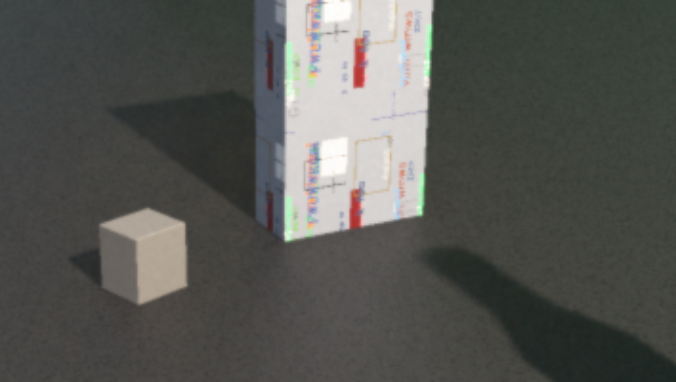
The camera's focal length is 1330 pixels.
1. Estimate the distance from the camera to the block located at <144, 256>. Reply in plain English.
It's 70.0 centimetres away.
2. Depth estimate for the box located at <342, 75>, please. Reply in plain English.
77.5 centimetres, roughly.
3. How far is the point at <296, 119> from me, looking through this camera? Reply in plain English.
Roughly 76.9 centimetres from the viewpoint.
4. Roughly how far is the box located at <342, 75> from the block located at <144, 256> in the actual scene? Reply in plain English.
Approximately 16.4 centimetres.
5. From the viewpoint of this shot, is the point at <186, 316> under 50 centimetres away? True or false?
False
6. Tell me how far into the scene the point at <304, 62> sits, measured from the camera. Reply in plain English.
Looks like 76.0 centimetres.
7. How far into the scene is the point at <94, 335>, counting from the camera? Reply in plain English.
Depth: 67.3 centimetres.
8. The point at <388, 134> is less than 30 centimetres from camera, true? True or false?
False
